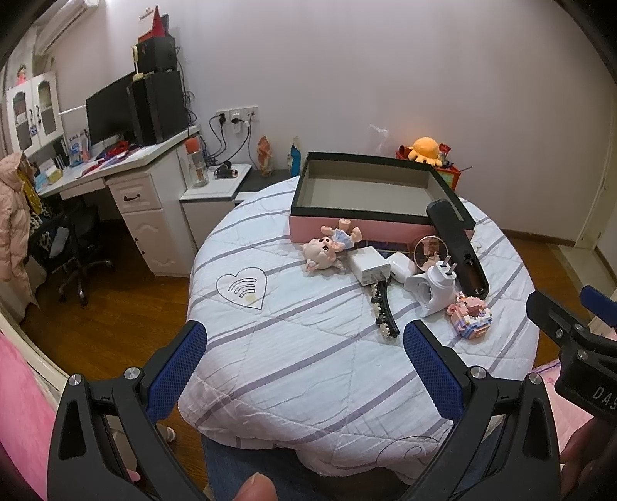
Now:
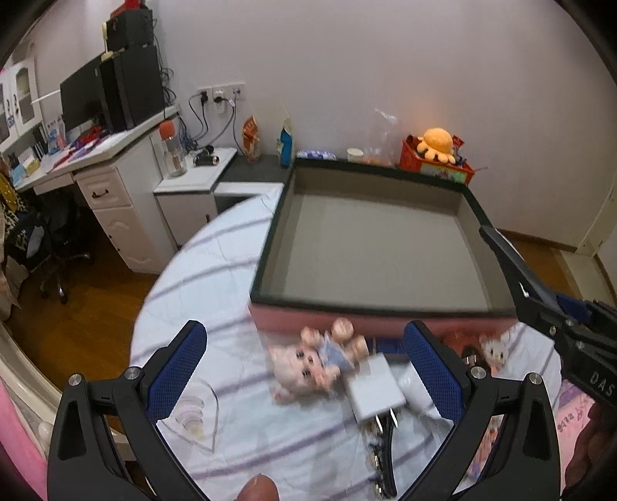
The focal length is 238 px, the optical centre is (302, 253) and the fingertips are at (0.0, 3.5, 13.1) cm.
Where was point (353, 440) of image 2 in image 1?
[360, 297]
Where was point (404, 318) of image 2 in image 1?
[389, 222]
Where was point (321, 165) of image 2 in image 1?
[328, 157]
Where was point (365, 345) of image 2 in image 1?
[359, 232]
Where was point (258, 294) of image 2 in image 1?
[295, 206]
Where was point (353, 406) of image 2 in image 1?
[357, 270]
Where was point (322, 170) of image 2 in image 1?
[329, 161]
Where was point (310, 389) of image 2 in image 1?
[328, 261]
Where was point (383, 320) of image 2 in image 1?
[373, 222]
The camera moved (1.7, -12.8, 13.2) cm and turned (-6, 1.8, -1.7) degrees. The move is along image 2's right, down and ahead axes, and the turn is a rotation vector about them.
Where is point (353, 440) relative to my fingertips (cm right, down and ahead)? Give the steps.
Same point in image 1: (360, 297)
Lens distortion: too large to triangulate
Depth: about 14.7 cm
Right of the camera: about 4.1 cm
Down from the camera: about 15.3 cm
Offset = (right, down, depth) - fingertips = (4.1, 15.3, 14.7) - (0.0, 3.5, 13.1) = (4.1, 11.8, 1.6) cm
Would closing now pinch that exact spot? no
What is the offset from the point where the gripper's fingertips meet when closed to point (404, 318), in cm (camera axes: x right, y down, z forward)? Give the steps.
Same point in image 1: (389, 222)
Lens distortion: too large to triangulate
Depth: about 17.6 cm
Right of the camera: about 8.3 cm
Down from the camera: about 5.3 cm
Offset = (right, down, depth) - fingertips = (8.3, 5.3, 17.6) - (0.0, 3.5, 13.1) = (8.3, 1.8, 4.5) cm
Would closing now pinch that exact spot? no
